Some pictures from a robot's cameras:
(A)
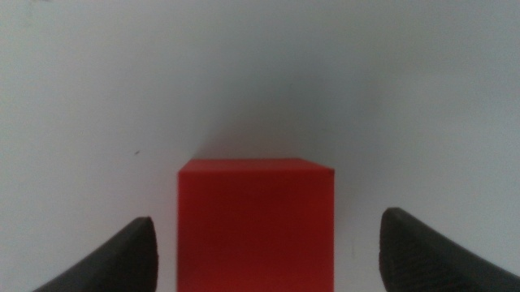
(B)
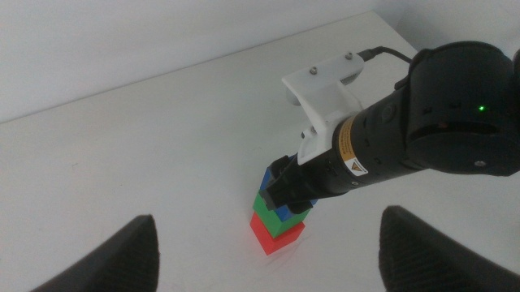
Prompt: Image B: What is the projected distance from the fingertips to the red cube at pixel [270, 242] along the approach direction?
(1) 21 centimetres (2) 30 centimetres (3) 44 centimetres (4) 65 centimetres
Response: (2) 30 centimetres

